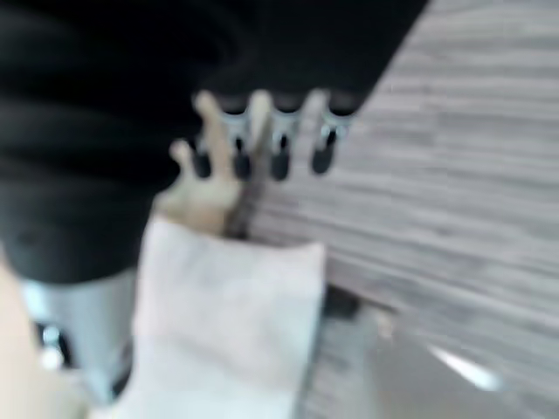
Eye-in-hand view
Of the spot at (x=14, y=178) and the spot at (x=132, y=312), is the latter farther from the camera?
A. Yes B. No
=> A. Yes
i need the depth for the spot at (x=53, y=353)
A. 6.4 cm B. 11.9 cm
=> B. 11.9 cm
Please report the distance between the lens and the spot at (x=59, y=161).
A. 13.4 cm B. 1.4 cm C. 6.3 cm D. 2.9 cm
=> C. 6.3 cm
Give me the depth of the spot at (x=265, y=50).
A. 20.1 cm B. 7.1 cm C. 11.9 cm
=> B. 7.1 cm
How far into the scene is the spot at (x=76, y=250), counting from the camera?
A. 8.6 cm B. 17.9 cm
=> A. 8.6 cm
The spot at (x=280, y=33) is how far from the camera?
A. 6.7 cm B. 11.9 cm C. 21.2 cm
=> A. 6.7 cm
